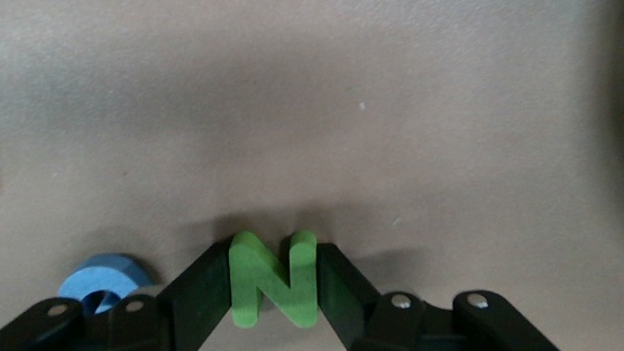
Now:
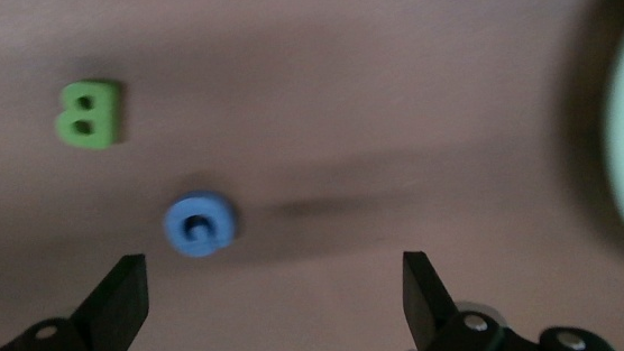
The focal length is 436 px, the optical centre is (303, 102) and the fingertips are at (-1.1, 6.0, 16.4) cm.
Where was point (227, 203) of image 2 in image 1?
[139, 269]
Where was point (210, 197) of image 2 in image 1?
[116, 264]
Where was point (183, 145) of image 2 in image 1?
[73, 194]
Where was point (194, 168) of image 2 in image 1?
[94, 225]
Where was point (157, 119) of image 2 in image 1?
[36, 161]
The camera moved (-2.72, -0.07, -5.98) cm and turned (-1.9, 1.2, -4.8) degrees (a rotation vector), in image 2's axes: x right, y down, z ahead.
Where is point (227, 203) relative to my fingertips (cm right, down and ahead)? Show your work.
In image 1: (139, 269)
Lens distortion: small
Without the rotation = (139, 269) rotated by (1.9, -1.2, 4.8) degrees = (118, 239)
Parallax in x = 118 - 227 = -109 px
Pixels from centre = 118 - 303 = -185 px
Depth = (focal length · move right - pixels from centre · move ahead) / parallax = (436 · (-2.72) - (-185) · (-5.98)) / (-109) = (-1185.92 - 1106.3) / (-109) = -2292.22 / (-109) = 21.0 cm
Right of the camera = (x - centre x) · depth / focal length = (227 - 303) · 21.0 / 436 = -3.7 cm
Down from the camera = (y - centre y) · depth / focal length = (203 - 102) · 21.0 / 436 = 4.9 cm
Offset = (right, down, depth) - fingertips = (-3.7, 4.9, 21.0) - (-1.1, 6.0, 16.4) = (-2.6, -1.1, 4.6) cm
Would the fingertips close on that exact spot? no
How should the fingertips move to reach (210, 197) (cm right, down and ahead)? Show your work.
In image 1: (116, 264)
Lens distortion: small
Without the rotation = (116, 264) rotated by (1.9, -1.2, 4.8) degrees = (95, 233)
Parallax in x = 95 - 210 = -115 px
Pixels from centre = 95 - 303 = -208 px
Depth = (focal length · move right - pixels from centre · move ahead) / parallax = (436 · (-2.72) - (-208) · (-5.98)) / (-115) = (-1185.92 - 1243.84) / (-115) = -2429.76 / (-115) = 21.1 cm
Right of the camera = (x - centre x) · depth / focal length = (210 - 303) · 21.1 / 436 = -4.5 cm
Down from the camera = (y - centre y) · depth / focal length = (197 - 102) · 21.1 / 436 = 4.6 cm
Offset = (right, down, depth) - fingertips = (-4.5, 4.6, 21.1) - (-1.1, 6.0, 16.4) = (-3.4, -1.4, 4.7) cm
Would the fingertips close on that exact spot? no
